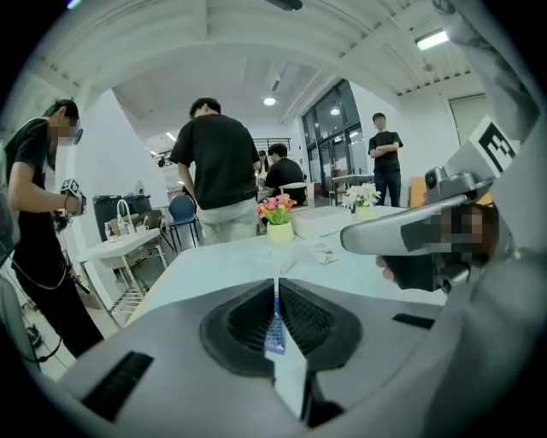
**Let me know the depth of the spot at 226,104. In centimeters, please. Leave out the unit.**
472

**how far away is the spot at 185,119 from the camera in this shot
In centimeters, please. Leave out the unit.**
469

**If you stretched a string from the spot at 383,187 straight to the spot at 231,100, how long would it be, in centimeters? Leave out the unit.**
678

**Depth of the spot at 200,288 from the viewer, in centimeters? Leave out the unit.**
28

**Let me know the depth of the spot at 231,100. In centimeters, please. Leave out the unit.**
456

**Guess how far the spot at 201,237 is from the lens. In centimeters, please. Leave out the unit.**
214

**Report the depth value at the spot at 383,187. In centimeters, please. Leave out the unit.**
149

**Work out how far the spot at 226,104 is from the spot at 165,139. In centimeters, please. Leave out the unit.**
367

